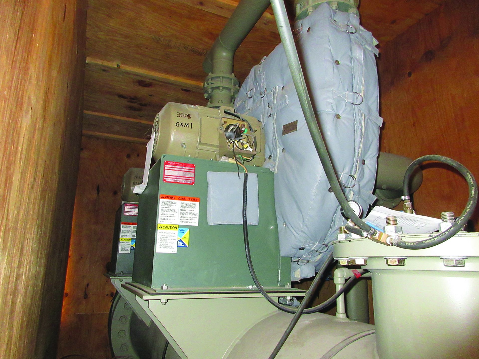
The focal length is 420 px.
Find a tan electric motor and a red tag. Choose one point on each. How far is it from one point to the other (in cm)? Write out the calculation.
Tan electric motor: at (207, 134), depth: about 182.1 cm
Red tag: at (179, 173), depth: about 170.5 cm
Offset in the image plane: about 20.1 cm
Depth offset = 182.1 - 170.5 = 11.6 cm
Total distance = sqrt(offset in the image plane^2 + depth offset^2) = sqrt(20.1^2 + 11.6^2) = 23.2 cm
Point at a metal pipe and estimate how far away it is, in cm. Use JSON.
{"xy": [394, 178], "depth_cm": 201.1}
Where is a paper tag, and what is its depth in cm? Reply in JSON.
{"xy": [404, 221], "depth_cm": 118.8}
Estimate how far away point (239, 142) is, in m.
1.815
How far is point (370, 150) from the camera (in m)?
1.682
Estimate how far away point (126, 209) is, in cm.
284.0
